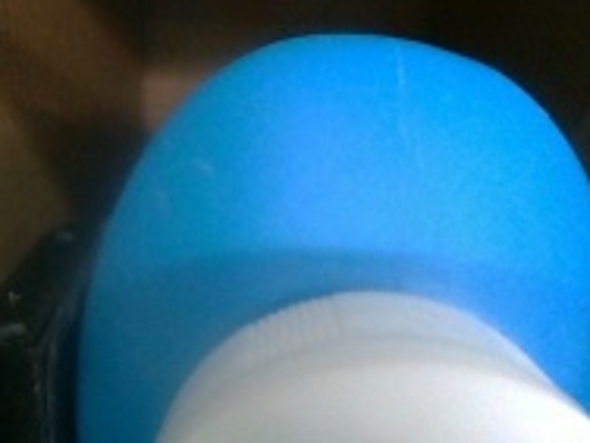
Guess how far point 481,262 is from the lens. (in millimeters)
Around 72 mm.
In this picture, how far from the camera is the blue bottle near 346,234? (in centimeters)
The blue bottle near 346,234 sits about 7.0 cm away.
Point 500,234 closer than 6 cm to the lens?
no
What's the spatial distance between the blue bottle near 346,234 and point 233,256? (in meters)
About 0.012 m.
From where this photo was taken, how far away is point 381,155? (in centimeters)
Depth: 7.1 cm.
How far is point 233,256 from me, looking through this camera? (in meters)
Somewhere near 0.070 m.
